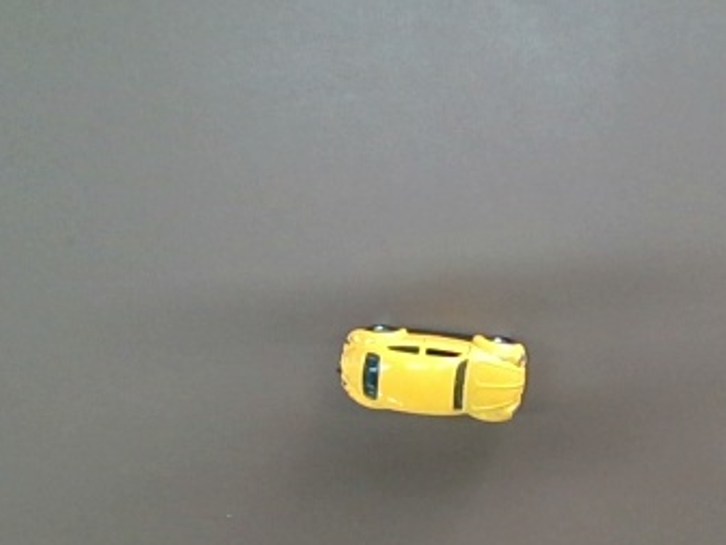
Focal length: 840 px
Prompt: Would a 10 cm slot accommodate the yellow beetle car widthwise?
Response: Yes

